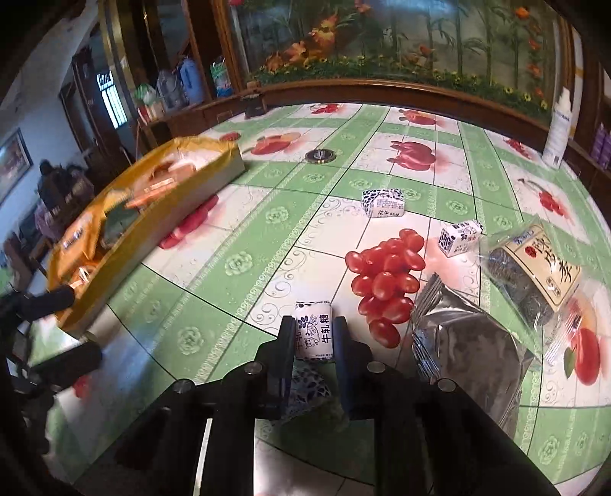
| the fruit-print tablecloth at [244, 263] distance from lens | 17.3 centimetres. |
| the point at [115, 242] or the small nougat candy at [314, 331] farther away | The point at [115, 242]. |
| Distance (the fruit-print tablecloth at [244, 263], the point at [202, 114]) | 143.2 centimetres. |
